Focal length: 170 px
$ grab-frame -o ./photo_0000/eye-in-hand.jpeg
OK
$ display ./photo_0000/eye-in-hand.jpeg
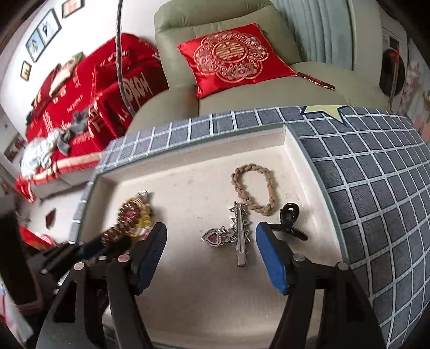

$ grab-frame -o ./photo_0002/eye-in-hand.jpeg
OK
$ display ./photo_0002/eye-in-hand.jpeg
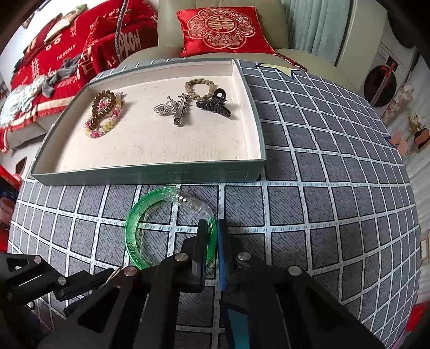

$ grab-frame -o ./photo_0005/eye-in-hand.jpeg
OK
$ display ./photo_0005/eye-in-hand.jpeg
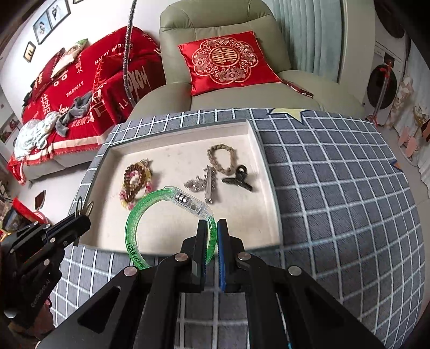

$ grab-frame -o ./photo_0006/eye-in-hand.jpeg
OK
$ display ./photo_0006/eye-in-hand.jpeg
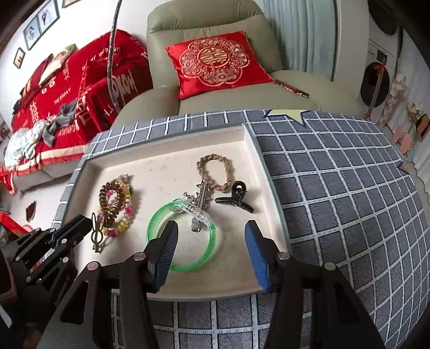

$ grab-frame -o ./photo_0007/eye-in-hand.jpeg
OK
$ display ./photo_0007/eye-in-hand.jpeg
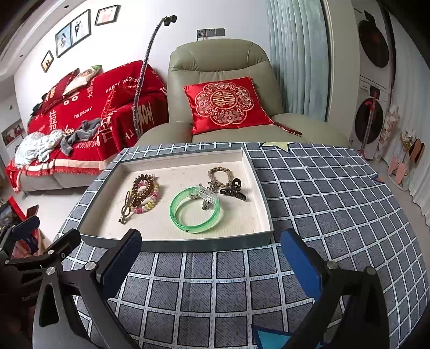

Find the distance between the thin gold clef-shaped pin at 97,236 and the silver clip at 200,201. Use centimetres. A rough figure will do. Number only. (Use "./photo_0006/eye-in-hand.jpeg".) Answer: 15
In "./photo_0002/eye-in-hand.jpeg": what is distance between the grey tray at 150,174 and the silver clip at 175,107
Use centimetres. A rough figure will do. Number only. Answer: 11
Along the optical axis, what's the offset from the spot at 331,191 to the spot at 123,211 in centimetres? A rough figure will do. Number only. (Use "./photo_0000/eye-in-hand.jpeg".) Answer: 3
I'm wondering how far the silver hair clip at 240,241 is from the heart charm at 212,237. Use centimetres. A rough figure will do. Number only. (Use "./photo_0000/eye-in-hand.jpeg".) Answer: 3
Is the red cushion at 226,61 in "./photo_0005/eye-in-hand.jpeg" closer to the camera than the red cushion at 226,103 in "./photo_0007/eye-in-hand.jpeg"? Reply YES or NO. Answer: YES.
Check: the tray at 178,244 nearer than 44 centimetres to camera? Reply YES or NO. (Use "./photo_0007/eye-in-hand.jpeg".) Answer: YES.
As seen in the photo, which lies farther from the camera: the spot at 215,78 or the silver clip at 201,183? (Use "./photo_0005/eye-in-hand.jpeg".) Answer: spot at 215,78
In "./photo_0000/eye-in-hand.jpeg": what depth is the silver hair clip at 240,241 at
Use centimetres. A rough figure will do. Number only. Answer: 14
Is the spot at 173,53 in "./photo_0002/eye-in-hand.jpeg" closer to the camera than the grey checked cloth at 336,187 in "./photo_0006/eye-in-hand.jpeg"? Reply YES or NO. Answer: NO.
